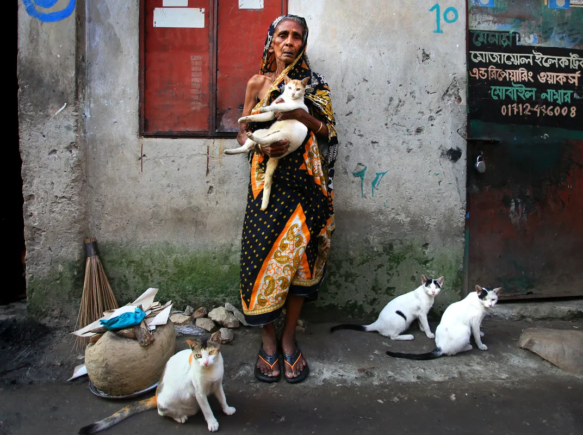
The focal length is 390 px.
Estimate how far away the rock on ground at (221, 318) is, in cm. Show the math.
Opposite edges: (212, 309), (238, 327)
Physical span ≈ 22.6 cm
Span in the image = √((238 - 212)² + (327 - 309)²) = 32 px
Depth = focal length · physical span / span in the image = 390 · 22.6 / 32 = 275.4 cm
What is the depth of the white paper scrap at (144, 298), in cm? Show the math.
Opposite edges: (136, 306), (157, 288)
Physical span ≈ 16.3 cm
Span in the image = √((157 - 136)² + (306 - 288)²) = 28 px
Depth = focal length · physical span / span in the image = 390 · 16.3 / 28 = 227.0 cm
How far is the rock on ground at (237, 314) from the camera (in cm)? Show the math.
Opposite edges: (224, 304), (248, 325)
Physical span ≈ 23.3 cm
Span in the image = √((248 - 224)² + (325 - 304)²) = 32 px
Depth = focal length · physical span / span in the image = 390 · 23.3 / 32 = 284.0 cm
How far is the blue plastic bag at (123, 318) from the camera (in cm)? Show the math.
Opposite edges: (103, 326), (145, 313)
Physical span ≈ 23.3 cm
Span in the image = √((145 - 103)² + (326 - 313)²) = 44 px
Depth = focal length · physical span / span in the image = 390 · 23.3 / 44 = 206.5 cm
